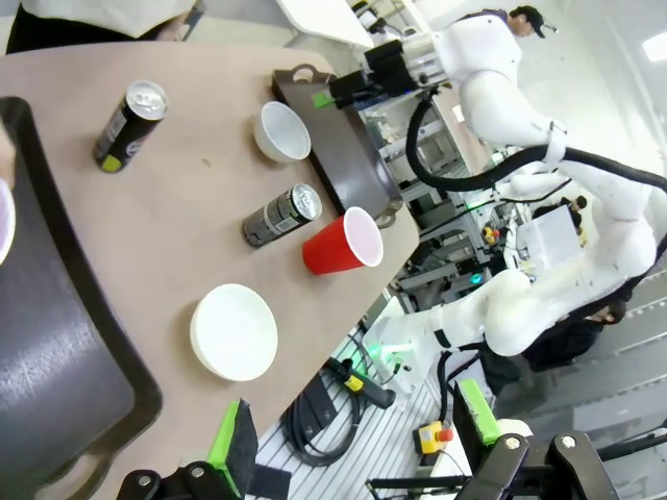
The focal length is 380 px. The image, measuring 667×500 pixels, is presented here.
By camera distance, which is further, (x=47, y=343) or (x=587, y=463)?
(x=47, y=343)

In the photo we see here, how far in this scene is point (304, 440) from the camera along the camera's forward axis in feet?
2.16

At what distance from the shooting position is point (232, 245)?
0.51 meters

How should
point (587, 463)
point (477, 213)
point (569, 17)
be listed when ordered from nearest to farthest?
point (587, 463)
point (477, 213)
point (569, 17)

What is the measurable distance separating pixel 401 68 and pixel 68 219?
0.50 m

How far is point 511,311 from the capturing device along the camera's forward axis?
687 millimetres

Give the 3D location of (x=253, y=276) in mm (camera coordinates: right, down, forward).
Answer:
(-112, 29, 525)

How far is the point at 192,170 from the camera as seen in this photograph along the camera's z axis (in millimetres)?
494

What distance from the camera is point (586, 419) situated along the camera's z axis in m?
2.68

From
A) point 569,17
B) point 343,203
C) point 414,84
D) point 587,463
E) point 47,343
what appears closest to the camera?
point 587,463

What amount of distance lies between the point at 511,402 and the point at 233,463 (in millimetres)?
3871

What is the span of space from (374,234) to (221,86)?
36.9 centimetres

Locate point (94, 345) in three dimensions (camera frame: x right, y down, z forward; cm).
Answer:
(-24.1, 9.0, 32.1)

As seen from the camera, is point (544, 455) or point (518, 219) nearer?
point (544, 455)

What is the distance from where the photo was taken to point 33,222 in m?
0.30

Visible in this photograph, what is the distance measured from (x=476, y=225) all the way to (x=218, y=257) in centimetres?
186.7

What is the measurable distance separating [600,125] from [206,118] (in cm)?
356.0

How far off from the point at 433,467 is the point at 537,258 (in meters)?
1.76

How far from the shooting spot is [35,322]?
278 mm

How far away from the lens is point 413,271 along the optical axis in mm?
2620

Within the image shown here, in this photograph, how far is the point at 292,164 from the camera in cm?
68.3

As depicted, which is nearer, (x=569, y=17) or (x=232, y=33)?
(x=232, y=33)

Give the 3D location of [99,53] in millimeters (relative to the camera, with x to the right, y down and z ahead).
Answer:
(-332, -288, 409)
